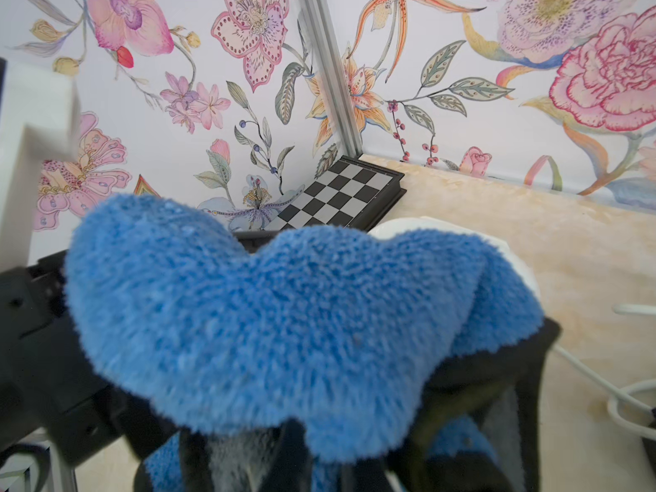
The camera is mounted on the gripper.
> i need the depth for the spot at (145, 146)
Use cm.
about 39.1 cm
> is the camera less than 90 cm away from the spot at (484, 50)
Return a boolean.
true
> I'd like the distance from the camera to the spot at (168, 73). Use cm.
about 38.0 cm
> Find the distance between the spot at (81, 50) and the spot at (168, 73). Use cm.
about 9.4 cm
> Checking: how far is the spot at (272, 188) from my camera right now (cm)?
about 56.2 cm
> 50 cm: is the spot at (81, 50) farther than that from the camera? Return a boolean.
false
